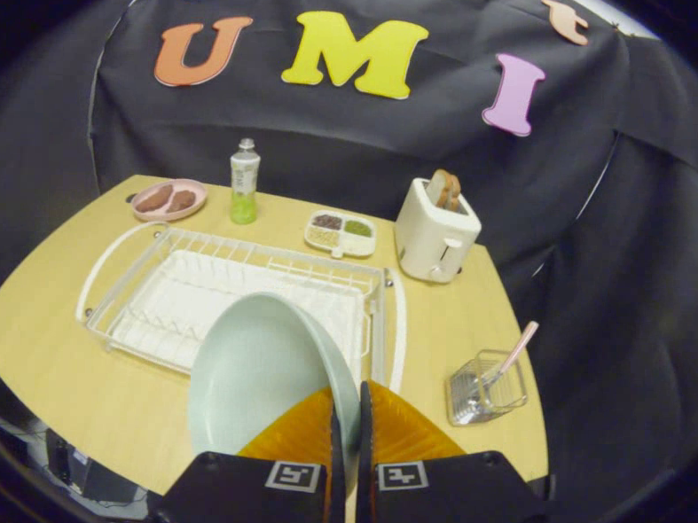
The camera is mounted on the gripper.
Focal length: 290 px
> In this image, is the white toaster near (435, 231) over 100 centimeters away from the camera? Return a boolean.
false
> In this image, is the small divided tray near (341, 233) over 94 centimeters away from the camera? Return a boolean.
false
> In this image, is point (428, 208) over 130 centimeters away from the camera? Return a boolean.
false
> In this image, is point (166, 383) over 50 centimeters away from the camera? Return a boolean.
false
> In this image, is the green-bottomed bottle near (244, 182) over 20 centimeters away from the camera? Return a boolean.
true
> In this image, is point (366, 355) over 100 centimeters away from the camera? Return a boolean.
false
